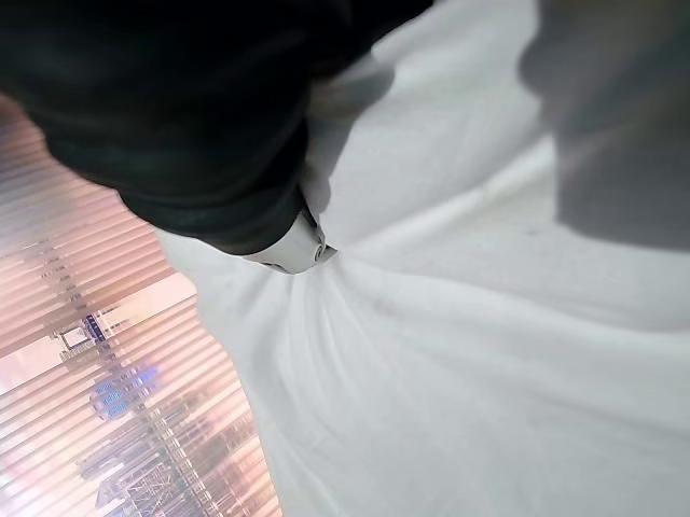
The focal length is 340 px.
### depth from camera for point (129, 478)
38.4 inches

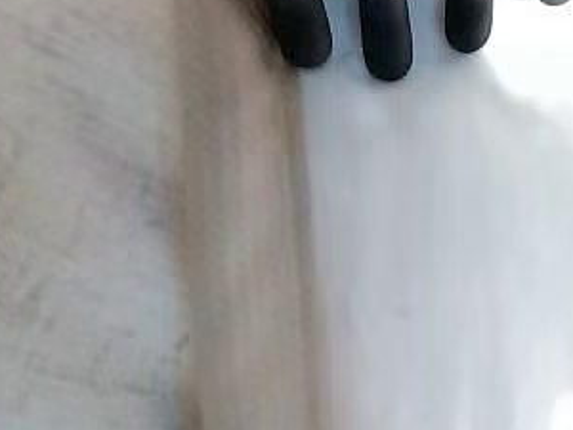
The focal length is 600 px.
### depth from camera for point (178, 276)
5.9 inches

